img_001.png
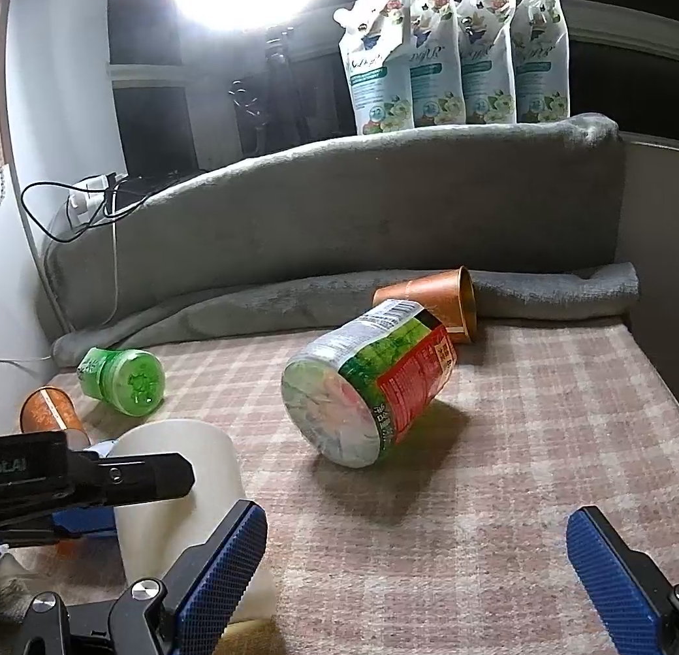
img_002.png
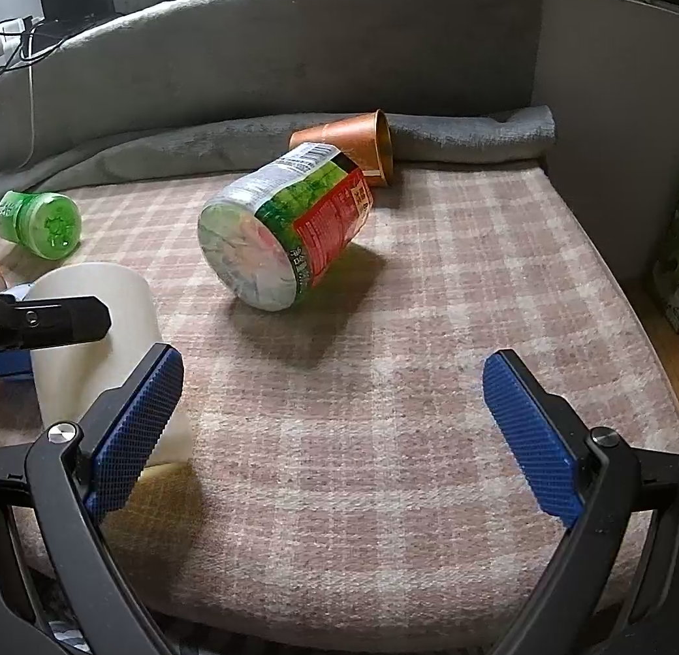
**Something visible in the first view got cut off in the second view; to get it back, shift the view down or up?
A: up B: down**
A

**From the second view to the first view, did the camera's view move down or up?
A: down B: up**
B

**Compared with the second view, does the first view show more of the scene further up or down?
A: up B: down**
A

